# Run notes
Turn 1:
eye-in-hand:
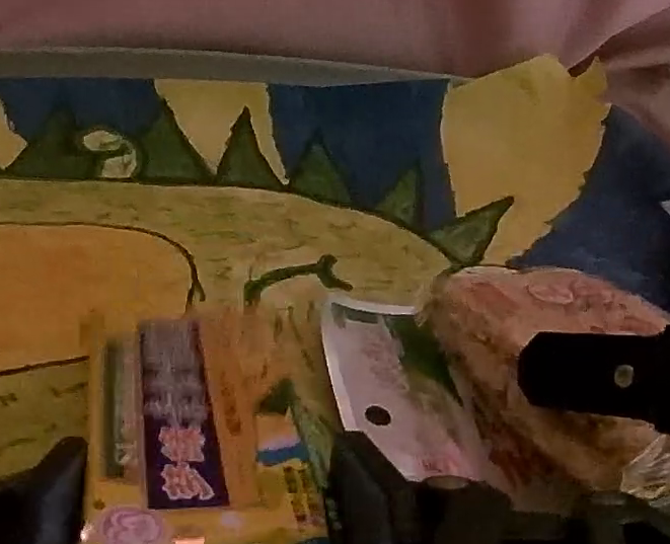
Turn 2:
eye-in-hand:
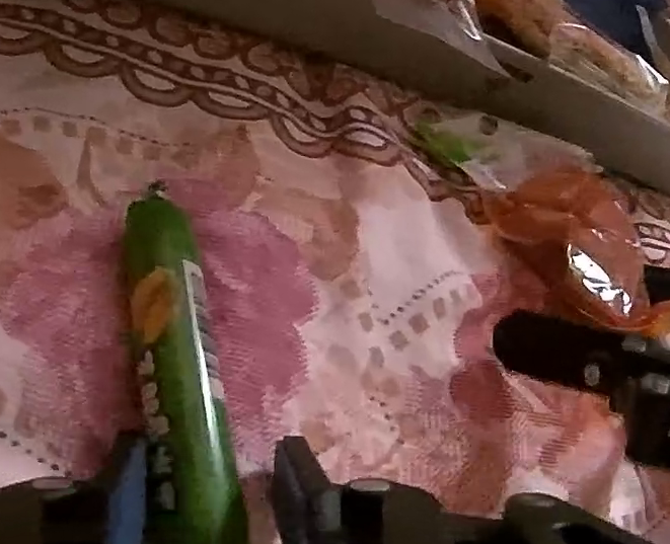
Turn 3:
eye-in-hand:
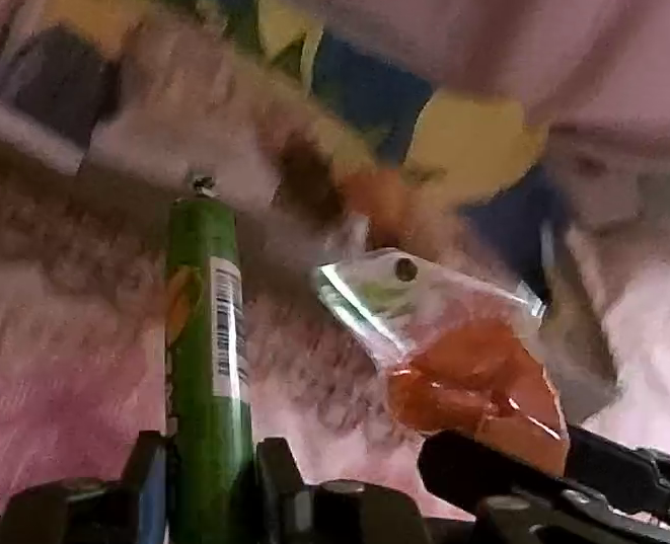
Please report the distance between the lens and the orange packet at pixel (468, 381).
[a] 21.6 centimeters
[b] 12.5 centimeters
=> [a]
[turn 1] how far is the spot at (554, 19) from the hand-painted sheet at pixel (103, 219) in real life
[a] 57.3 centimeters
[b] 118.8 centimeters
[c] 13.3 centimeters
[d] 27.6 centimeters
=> [d]
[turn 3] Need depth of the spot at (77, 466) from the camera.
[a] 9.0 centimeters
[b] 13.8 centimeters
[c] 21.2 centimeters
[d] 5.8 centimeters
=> [c]
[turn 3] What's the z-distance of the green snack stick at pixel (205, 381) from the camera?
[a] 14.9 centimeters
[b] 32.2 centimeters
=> [a]
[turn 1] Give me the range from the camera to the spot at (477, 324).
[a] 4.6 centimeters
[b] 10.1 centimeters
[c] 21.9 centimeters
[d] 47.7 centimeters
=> [c]
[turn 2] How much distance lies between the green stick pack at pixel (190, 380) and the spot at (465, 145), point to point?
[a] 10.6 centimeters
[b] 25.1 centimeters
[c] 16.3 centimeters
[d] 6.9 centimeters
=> [c]
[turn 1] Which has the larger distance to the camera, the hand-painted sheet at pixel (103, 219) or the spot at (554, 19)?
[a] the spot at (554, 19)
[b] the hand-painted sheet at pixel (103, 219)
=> [a]
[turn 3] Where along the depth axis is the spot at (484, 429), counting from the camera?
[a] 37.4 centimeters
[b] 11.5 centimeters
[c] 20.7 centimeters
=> [c]
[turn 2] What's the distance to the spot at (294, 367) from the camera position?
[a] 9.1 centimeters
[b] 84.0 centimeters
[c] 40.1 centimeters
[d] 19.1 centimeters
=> [d]
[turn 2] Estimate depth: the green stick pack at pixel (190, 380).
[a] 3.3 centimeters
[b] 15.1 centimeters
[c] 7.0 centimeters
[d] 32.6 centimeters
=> [b]
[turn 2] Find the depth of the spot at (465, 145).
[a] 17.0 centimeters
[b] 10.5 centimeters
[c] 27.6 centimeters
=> [c]
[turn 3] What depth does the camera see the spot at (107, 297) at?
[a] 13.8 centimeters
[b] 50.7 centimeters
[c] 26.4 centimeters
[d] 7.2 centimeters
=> [c]
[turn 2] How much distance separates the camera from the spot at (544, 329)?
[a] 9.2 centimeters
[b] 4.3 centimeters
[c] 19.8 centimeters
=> [c]
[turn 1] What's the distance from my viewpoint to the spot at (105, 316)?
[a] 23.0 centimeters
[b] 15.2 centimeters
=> [a]
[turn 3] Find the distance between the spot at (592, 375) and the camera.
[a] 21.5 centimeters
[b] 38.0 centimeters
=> [b]
